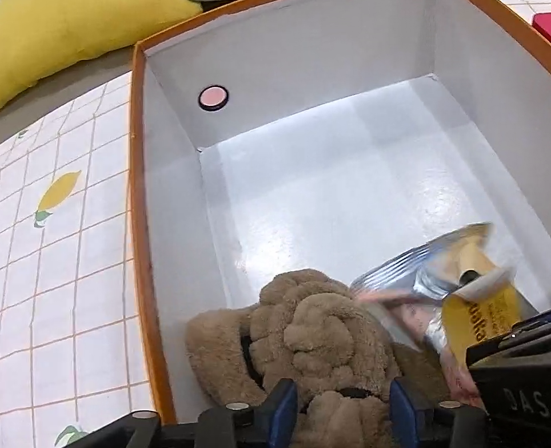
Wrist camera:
Q1. Determine the distance from pixel column 28, row 360 to pixel column 436, row 111. In m, please. Digits only.
A1. 0.374

Q2. Give the pixel coordinates of the brown plush slipper.
A2. column 310, row 339

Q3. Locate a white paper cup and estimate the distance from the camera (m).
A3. not visible

Q4. Point to the lemon-print tablecloth, then give the depth in m.
A4. column 10, row 260, 0.355 metres

